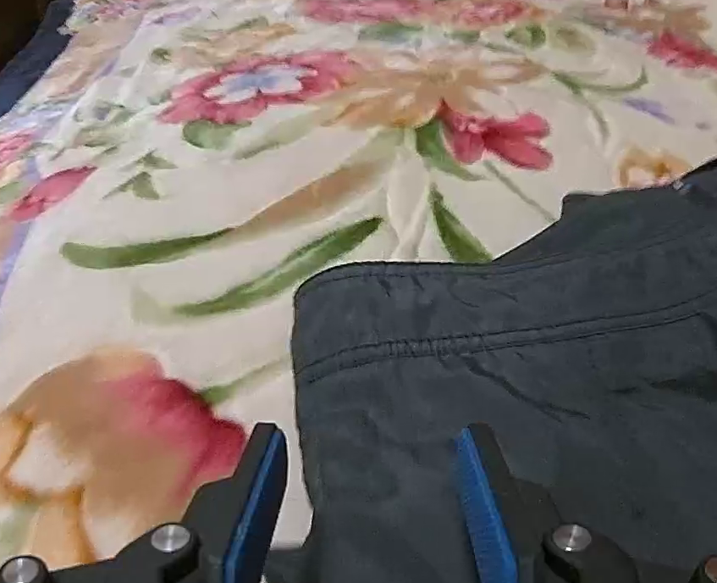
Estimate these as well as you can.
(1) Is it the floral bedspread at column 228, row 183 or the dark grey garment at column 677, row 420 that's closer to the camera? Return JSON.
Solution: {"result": "dark grey garment"}
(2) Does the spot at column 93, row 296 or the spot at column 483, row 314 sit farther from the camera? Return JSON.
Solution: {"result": "spot at column 93, row 296"}
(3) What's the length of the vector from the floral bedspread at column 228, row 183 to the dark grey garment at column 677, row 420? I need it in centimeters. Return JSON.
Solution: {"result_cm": 31.1}
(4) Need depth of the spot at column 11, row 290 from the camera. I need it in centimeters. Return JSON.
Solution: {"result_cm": 29.8}
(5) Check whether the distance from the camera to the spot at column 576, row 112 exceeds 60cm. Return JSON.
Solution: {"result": false}
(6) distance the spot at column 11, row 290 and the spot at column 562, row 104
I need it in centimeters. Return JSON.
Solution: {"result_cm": 46.0}
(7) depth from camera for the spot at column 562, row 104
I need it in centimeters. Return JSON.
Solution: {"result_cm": 41.4}
